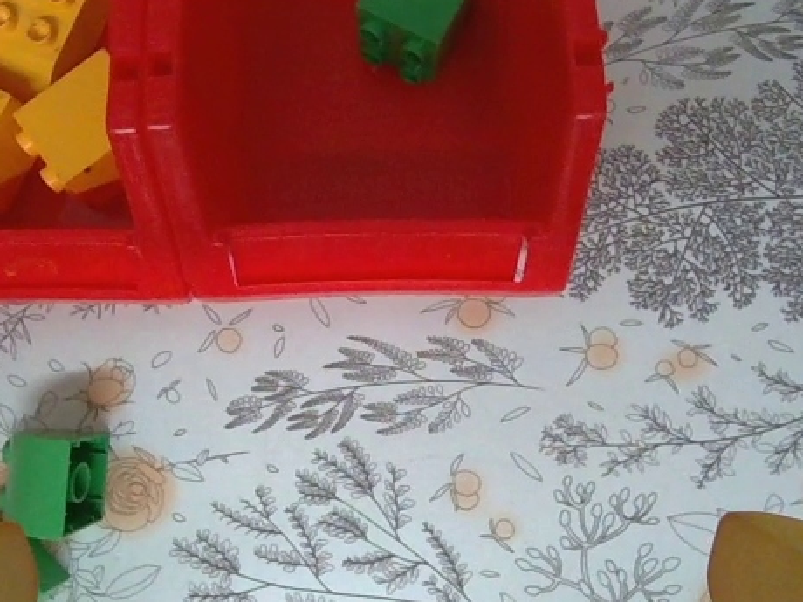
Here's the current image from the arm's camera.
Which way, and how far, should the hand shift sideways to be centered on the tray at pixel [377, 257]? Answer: 4 millimetres right
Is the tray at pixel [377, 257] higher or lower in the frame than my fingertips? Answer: higher
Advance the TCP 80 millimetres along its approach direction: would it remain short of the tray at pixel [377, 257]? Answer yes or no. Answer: yes
